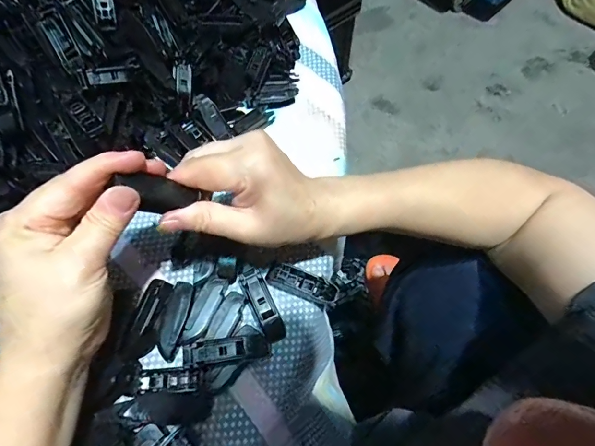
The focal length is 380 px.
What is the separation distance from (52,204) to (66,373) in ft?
0.276

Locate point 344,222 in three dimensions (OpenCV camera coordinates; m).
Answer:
(0.033, 0.000, 0.263)

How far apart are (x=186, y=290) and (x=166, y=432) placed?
94 mm

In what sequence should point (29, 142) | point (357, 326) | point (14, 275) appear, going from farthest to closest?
point (357, 326) → point (29, 142) → point (14, 275)

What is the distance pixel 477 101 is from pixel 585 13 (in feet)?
2.212

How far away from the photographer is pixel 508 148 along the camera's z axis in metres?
1.414

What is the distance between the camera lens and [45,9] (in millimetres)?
304

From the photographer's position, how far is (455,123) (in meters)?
1.360

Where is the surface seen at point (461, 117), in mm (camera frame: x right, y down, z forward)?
(604, -389, 1386)

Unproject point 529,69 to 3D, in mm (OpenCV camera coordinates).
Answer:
(966, -638, 1571)

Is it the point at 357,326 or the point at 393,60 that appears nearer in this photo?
the point at 357,326

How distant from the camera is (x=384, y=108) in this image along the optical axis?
1417mm

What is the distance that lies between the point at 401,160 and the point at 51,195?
127.8 centimetres

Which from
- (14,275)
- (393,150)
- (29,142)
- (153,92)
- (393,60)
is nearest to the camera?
(14,275)

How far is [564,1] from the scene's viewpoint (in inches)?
63.96

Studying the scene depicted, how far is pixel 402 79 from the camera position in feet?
4.938

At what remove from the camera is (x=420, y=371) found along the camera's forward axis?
417 mm

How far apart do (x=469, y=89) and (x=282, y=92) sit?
1.342 m

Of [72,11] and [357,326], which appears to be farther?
[357,326]

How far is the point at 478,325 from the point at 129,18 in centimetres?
41.6

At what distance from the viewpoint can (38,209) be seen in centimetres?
18.6

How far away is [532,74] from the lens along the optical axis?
1.555 metres

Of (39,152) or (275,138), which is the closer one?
(39,152)
